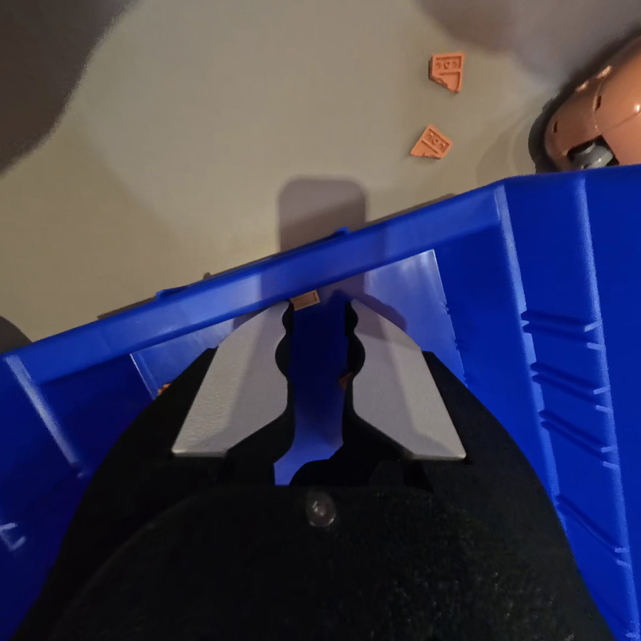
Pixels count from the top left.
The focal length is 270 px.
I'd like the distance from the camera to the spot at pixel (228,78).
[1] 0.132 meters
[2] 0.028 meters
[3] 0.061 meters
[1] 0.132 meters
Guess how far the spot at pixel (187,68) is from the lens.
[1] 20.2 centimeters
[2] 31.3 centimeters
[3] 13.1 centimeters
[3] 13.1 centimeters
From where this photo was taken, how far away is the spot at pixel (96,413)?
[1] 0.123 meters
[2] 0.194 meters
[1] 0.123 meters
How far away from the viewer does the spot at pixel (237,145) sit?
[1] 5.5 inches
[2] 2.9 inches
[1] 5.5 inches
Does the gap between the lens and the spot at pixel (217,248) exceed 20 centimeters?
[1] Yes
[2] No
[2] No
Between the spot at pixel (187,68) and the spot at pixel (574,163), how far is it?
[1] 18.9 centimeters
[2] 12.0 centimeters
[1] 18.9 centimeters
